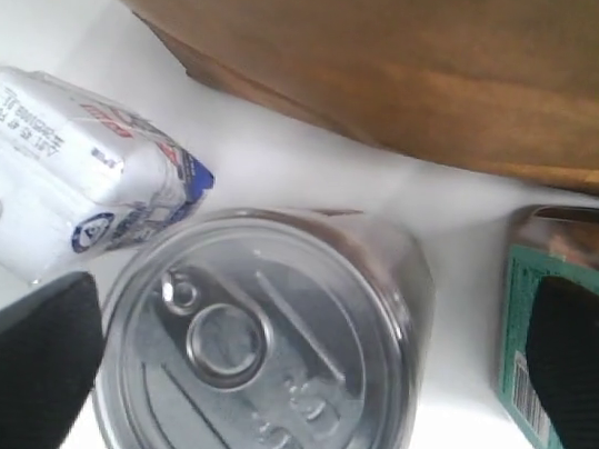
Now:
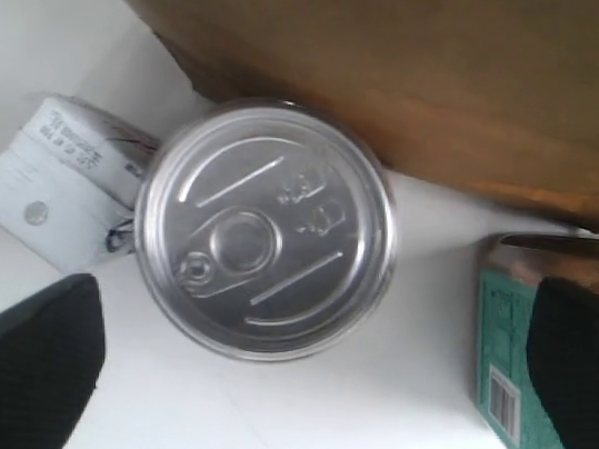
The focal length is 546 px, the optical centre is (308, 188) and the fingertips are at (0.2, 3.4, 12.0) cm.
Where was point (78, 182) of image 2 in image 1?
[36, 172]
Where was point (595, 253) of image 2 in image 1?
out of view
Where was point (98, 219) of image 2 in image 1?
[60, 215]
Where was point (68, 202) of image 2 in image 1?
[25, 196]
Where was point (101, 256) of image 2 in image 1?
[67, 257]
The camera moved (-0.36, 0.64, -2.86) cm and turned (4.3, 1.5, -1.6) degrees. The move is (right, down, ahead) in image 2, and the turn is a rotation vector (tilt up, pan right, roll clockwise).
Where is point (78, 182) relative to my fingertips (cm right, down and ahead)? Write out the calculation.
Match in image 1: (36, 172)
Lens distortion: small
Without the rotation = (36, 172) rotated by (-4.3, -1.5, 1.6) degrees = (18, 205)
Disparity in x = 18 - 78 = -60 px
Pixels from centre = 18 - 308 = -290 px
Depth = (focal length * move right - pixels from centre * move ahead) / disparity = (546 * (-0.36) - (-290) * (-2.86)) / (-60) = (-196.56 - 829.4) / (-60) = -1025.96 / (-60) = 17.1 cm
Right of the camera = (x - centre x) * depth / focal length = (78 - 308) * 17.1 / 546 = -7.2 cm
Down from the camera = (y - centre y) * depth / focal length = (182 - 188) * 17.1 / 546 = -0.2 cm
Offset = (right, down, depth) - fingertips = (-7.2, -0.2, 17.1) - (0.2, 3.4, 12.0) = (-7.4, -3.6, 5.1) cm
If I closed now, would that point be between the fingertips? no
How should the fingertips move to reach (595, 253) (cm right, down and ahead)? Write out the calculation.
Match in image 1: out of view, so can't triangulate
Depth ≈ 19.8 cm
Right of the camera = (x - centre x) * depth / focal length = (595 - 308) * 19.8 / 546 = 10.4 cm
Down from the camera = (y - centre y) * depth / focal length = (253 - 188) * 19.8 / 546 = 2.4 cm
Offset = (right, down, depth) - fingertips = (10.4, 2.4, 19.8) - (0.2, 3.4, 12.0) = (10.2, -1.0, 7.8) cm
If I closed now, would that point be between the fingertips? no
